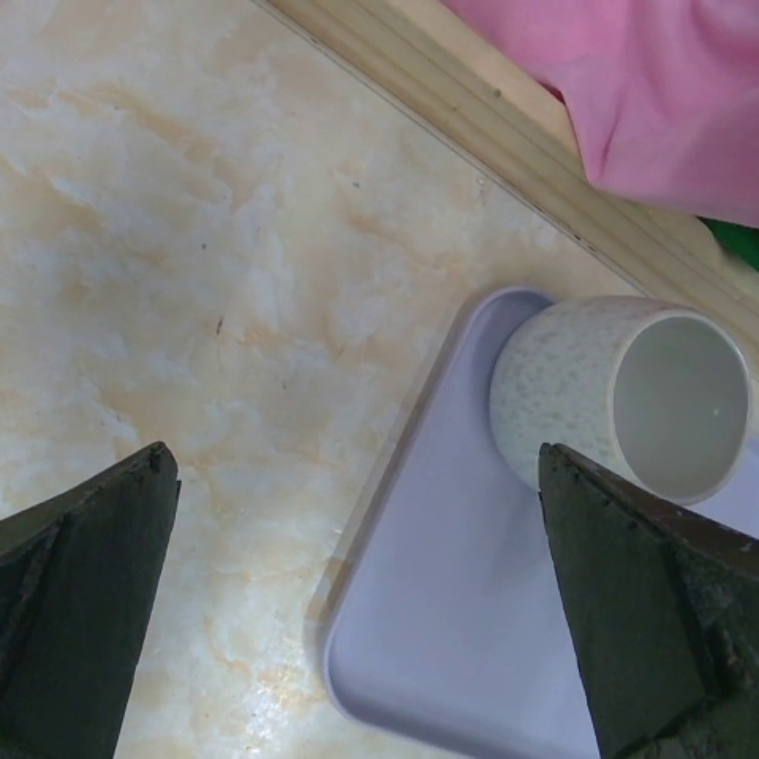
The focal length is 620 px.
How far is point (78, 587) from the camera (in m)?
0.098
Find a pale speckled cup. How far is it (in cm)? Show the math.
Position in the image: (636, 383)
Opposite edges: (493, 382), (750, 410)
Size in the image = √((750 - 493)² + (410 - 382)²) = 259 px
Real size ≈ 11.0 cm
Distance = focal length × real size / size in the image = 620 × 11.0 / 259 = 26.3 cm
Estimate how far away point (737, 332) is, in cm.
33.8
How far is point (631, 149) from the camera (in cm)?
24.9
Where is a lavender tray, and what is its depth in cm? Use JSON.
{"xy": [449, 655], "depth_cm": 30.0}
